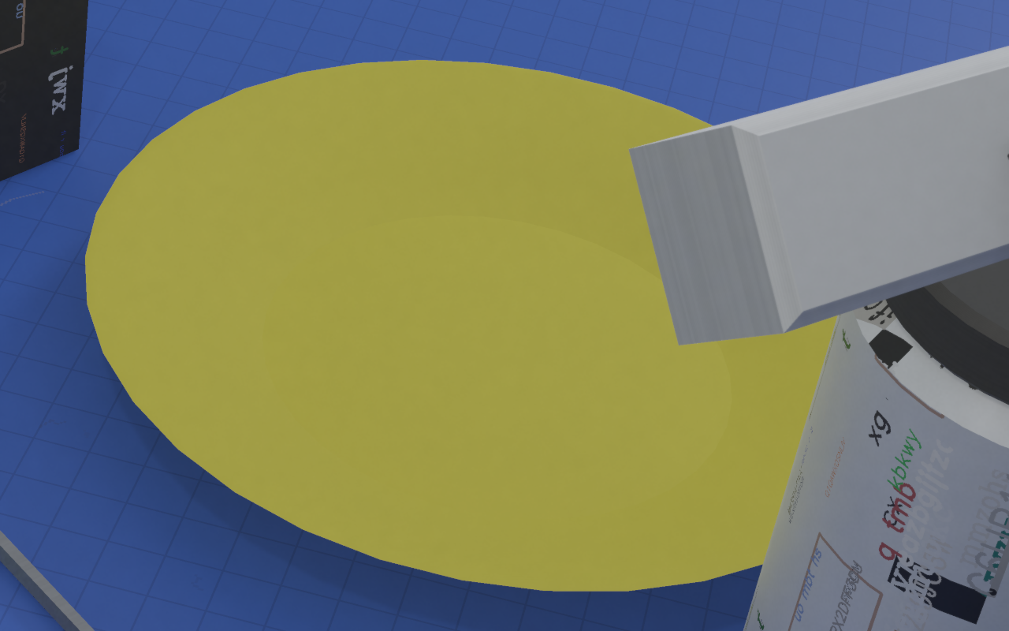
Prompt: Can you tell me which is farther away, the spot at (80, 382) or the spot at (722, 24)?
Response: the spot at (722, 24)

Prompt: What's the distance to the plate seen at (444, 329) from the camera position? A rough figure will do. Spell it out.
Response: sixty-six centimetres

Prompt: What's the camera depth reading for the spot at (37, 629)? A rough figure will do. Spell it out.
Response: fifty-six centimetres

